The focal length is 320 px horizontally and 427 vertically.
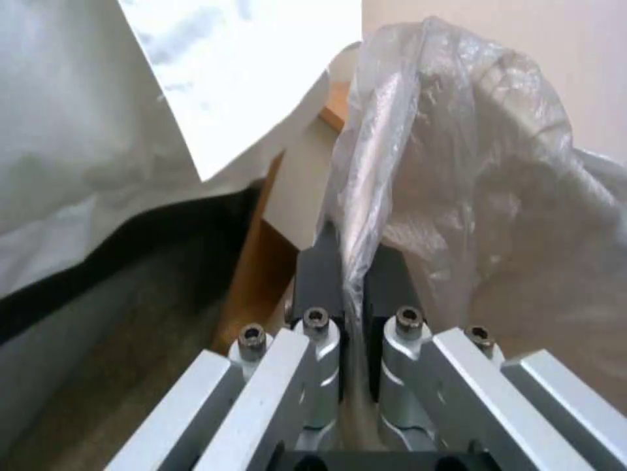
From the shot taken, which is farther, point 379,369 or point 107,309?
point 107,309

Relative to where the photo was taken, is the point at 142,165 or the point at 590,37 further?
the point at 590,37

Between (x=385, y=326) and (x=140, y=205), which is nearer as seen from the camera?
(x=385, y=326)

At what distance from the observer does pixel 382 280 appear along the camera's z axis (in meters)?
0.107

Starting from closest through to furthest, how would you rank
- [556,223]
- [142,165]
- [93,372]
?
[556,223] → [142,165] → [93,372]

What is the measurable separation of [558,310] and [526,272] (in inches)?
0.97

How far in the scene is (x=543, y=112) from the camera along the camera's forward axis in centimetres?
13.8

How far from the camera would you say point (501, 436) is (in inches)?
2.47

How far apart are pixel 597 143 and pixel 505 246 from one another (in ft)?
2.035

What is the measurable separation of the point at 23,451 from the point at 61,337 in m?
0.126

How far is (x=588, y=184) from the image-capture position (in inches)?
5.78

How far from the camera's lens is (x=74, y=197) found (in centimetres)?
21.5

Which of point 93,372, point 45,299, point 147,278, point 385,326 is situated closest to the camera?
point 385,326

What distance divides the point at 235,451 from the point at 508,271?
0.566ft

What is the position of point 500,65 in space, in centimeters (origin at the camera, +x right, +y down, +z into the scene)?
(7.7, -5.3, 13.0)

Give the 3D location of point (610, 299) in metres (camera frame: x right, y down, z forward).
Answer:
(0.152, 0.024, 0.163)

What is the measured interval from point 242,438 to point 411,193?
12.7 cm

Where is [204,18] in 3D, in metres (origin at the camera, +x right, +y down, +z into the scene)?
(-0.058, -0.085, 0.166)

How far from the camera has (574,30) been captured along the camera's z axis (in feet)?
1.879

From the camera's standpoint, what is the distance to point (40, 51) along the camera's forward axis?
0.159m

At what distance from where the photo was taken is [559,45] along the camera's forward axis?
1.916ft

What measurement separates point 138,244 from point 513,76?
44.4cm

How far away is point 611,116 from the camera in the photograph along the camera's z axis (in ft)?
1.907
